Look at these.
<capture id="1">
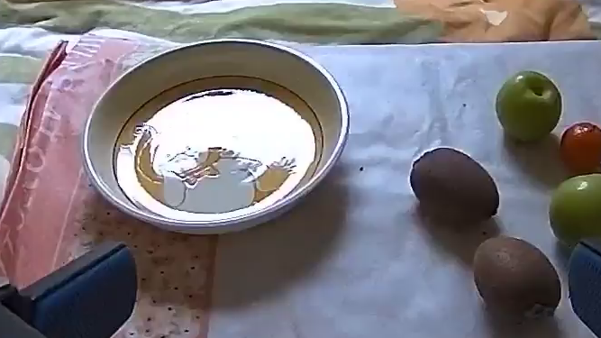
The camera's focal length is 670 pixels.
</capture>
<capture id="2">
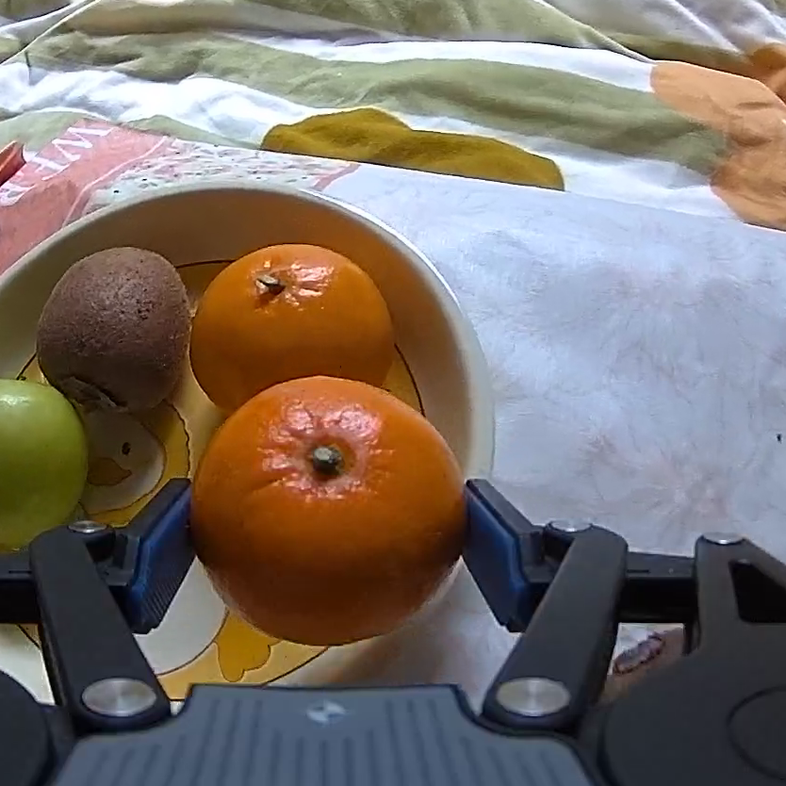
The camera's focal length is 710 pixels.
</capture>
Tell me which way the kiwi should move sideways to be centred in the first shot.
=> left
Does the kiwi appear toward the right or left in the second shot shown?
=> left
